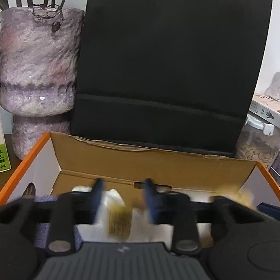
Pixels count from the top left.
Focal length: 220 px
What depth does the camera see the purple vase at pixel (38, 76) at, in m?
0.236 m

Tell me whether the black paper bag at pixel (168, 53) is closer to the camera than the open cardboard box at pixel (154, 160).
Yes

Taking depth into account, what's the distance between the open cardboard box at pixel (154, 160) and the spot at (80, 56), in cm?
17.0 cm

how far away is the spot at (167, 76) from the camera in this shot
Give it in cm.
26.9 cm

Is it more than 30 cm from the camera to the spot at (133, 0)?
No

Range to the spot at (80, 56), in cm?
24.8 cm

